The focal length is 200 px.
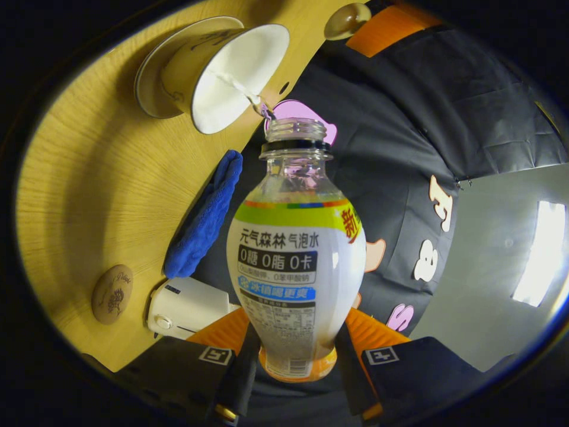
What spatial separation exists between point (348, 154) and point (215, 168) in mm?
593

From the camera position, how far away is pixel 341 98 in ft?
2.349

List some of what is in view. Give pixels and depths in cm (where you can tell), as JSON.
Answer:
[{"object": "round wooden coaster", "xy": [112, 295]}, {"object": "white boxy appliance", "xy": [184, 307]}, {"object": "green-and-white label", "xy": [295, 261], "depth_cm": 6.3}]

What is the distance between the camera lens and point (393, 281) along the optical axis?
74.7 cm

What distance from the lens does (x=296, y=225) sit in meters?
0.064

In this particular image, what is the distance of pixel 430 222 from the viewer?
86.1cm

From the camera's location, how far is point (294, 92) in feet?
2.298

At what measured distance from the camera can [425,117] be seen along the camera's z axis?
27.56 inches

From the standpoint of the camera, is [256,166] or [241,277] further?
[256,166]

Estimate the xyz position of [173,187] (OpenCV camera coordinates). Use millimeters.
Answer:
(-189, -51, 280)

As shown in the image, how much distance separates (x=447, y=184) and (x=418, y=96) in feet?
2.348

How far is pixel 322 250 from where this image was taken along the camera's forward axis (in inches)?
2.50

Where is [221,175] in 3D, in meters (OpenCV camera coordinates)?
(-0.155, -0.106, 0.439)

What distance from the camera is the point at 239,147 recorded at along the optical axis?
0.574m

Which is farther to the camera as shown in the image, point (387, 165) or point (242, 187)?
point (387, 165)

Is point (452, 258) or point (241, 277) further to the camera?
point (452, 258)

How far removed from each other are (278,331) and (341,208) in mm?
72

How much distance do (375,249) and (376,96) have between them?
2.758ft
